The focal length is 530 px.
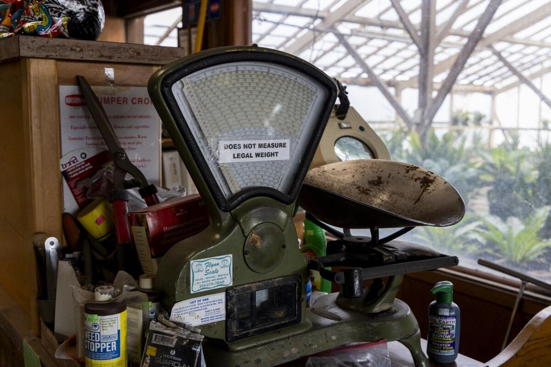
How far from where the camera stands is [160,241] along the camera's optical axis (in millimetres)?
1034

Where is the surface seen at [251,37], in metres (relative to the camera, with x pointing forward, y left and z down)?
(2.52, 0.11, -0.69)

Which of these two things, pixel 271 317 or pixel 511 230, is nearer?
pixel 271 317

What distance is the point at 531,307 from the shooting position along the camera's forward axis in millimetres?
1703

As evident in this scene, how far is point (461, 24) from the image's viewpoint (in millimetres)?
2018

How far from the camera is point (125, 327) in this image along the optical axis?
2.76ft

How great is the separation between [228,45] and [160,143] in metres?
1.24

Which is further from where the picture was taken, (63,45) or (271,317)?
(63,45)

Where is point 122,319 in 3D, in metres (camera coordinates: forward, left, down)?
(0.83, 0.24, 0.21)

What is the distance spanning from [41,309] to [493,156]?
159cm

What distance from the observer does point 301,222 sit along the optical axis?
2.58 m

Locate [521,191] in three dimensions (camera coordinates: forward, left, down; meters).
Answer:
(1.86, -0.86, 0.03)

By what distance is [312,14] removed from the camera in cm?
249

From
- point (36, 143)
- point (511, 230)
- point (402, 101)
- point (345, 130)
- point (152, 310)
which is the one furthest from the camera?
point (402, 101)

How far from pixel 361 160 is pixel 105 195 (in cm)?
59

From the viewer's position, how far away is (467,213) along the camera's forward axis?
2.06 m

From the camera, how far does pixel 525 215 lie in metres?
1.85

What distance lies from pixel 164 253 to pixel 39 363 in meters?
0.35

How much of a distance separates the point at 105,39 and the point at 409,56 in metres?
1.97

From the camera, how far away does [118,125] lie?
4.16 feet

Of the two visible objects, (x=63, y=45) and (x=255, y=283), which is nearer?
(x=255, y=283)

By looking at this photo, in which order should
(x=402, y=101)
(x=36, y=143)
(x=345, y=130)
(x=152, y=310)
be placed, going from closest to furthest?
1. (x=152, y=310)
2. (x=36, y=143)
3. (x=345, y=130)
4. (x=402, y=101)

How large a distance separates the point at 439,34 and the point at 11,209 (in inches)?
65.4
